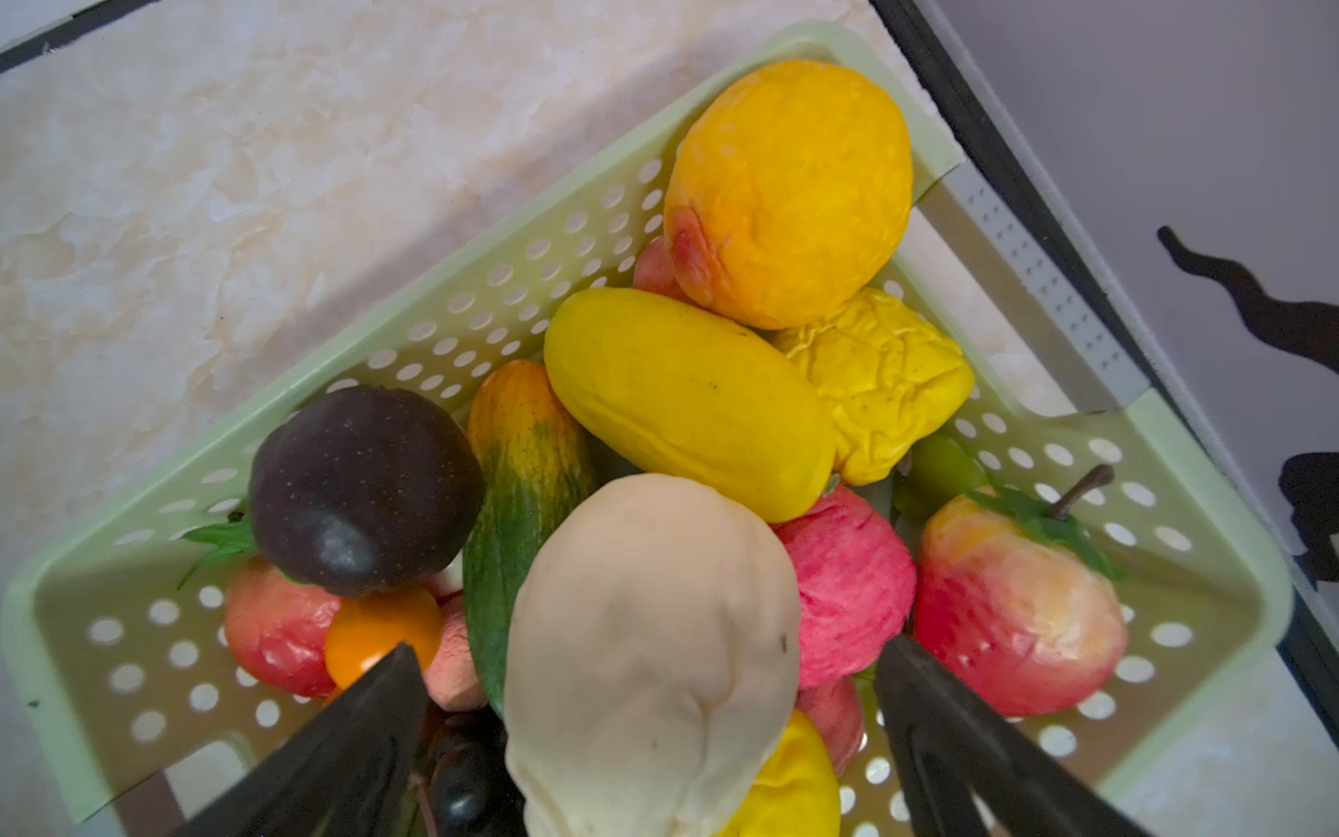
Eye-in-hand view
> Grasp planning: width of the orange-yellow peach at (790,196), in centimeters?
6.7 centimeters.
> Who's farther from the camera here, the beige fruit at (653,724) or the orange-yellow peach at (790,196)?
The orange-yellow peach.
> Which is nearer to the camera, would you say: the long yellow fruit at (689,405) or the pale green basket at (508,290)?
The long yellow fruit.
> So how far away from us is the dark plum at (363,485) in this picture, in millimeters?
123 millimeters.
